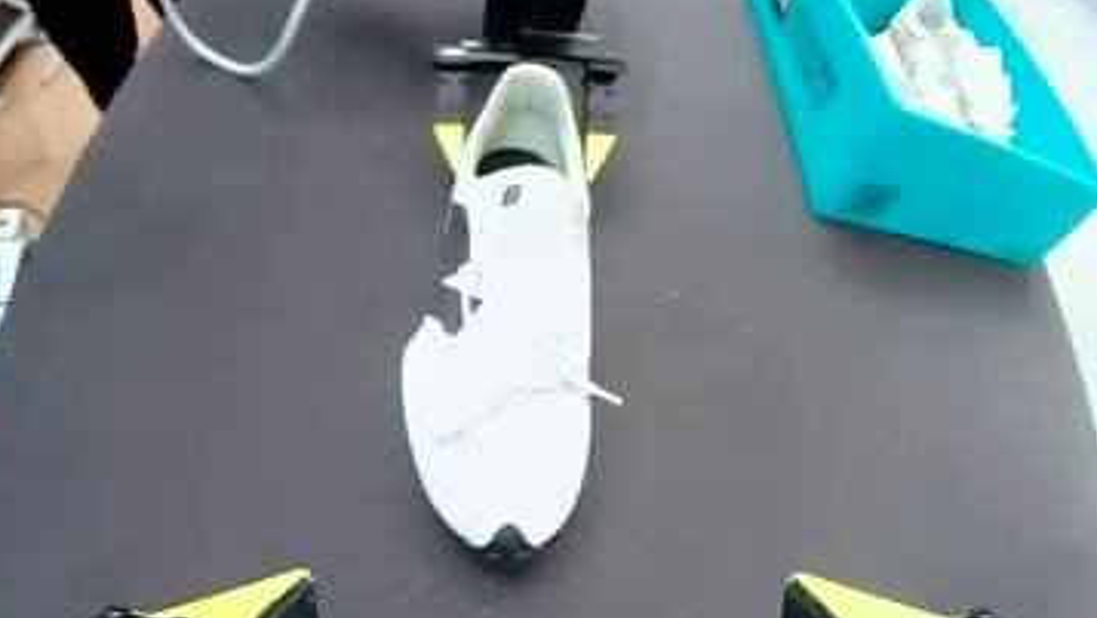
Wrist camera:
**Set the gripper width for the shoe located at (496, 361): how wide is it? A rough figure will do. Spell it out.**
Eleven centimetres

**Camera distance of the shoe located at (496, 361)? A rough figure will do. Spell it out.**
Thirty-three centimetres

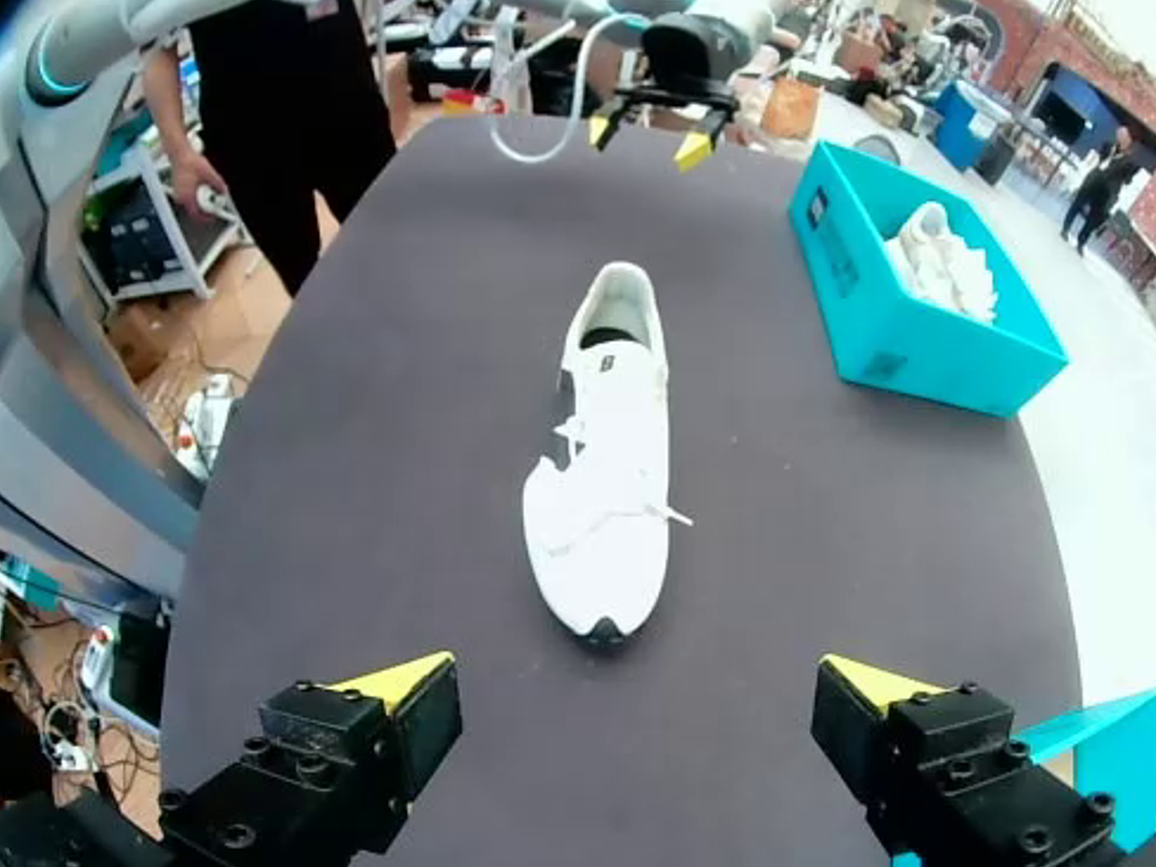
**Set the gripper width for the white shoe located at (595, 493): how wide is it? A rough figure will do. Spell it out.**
Ten centimetres

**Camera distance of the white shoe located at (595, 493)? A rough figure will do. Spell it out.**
Thirty-three centimetres

